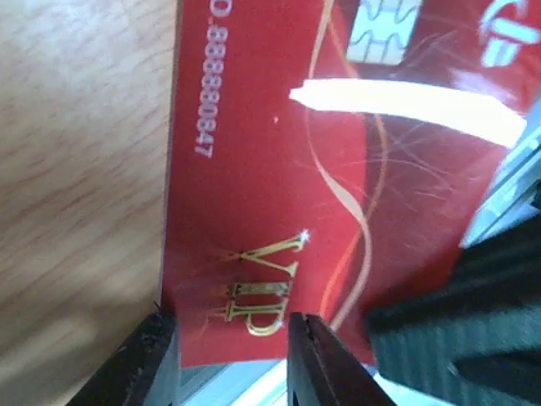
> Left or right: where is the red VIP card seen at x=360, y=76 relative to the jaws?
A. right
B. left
A
